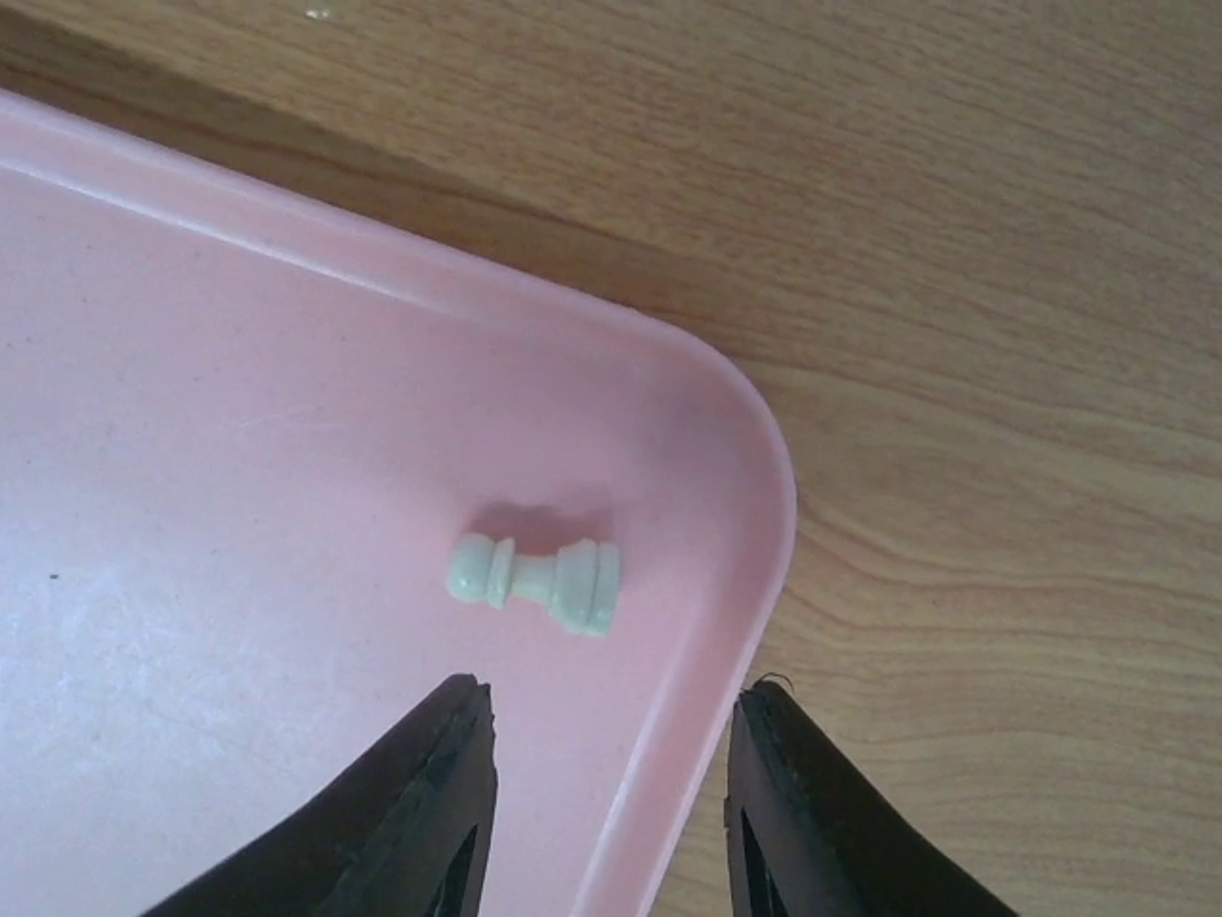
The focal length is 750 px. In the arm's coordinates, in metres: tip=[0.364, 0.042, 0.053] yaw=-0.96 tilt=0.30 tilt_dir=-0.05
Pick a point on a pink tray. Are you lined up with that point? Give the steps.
Pink tray: pixel (270, 396)
Spot straight below the gripper: (583, 610)
Offset right in the picture ≈ -0.048 m
Offset up in the picture ≈ 0.037 m
Picture right, in the arm's axes = (cos(yaw), sin(yaw)) = (cos(-0.96), sin(-0.96)) = (0.574, -0.819)
Picture up, in the arm's axes = (-sin(yaw), cos(yaw)) = (0.819, 0.574)
Move = offset right × picture right + offset up × picture up = -0.048 × (0.574, -0.819) + 0.037 × (0.819, 0.574) = (0.003, 0.061) m
Goal = tip + move = (0.364, 0.042) + (0.003, 0.061) = (0.367, 0.103) m
Distance to move = √(0.003² + 0.061²) = 0.061 m
Lined up (within 0.02 m)? 0.061 ≥ 0.02, so no
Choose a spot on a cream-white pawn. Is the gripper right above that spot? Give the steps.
Cream-white pawn: pixel (575, 581)
Spot straight below the gripper: (583, 610)
Offset right in the picture ≈ -0.001 m
Offset up in the picture ≈ 0.006 m
Picture right, in the arm's axes = (cos(yaw), sin(yaw)) = (cos(-0.96), sin(-0.96)) = (0.574, -0.819)
Picture up, in the arm's axes = (-sin(yaw), cos(yaw)) = (0.819, 0.574)
Move = offset right × picture right + offset up × picture up = -0.001 × (0.574, -0.819) + 0.006 × (0.819, 0.574) = (0.004, 0.004) m
Goal = tip + move = (0.364, 0.042) + (0.004, 0.004) = (0.368, 0.046) m
Distance to move = √(0.004² + 0.004²) = 0.006 m
Lined up (within 0.02 m)? 0.006 < 0.02, so yes
